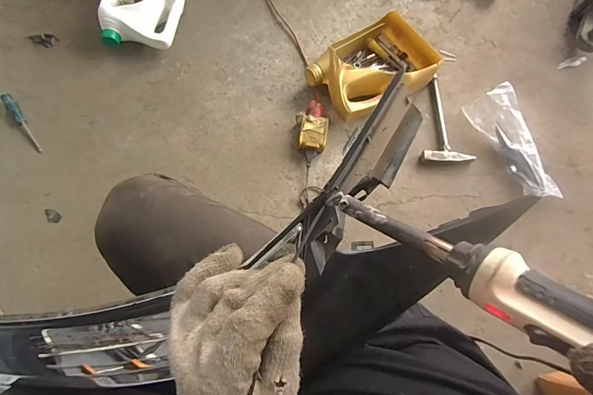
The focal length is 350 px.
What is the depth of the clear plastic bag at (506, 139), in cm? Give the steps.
Endpoints: (501, 82), (560, 198)
Real size ≈ 31.3 cm
Size in the image = sqrt((560 - 501)^2 + (198 - 82)^2) = 130 px
Depth = focal length * real size / size in the image = 350 * 31.3 / 130 = 84.3 cm
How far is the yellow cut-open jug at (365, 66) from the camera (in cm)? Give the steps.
Endpoints: (334, 111), (439, 52)
Real size ≈ 31.4 cm
Size in the image = sqrt((439 - 334)^2 + (111 - 52)^2) = 120 px
Depth = focal length * real size / size in the image = 350 * 31.4 / 120 = 91.6 cm
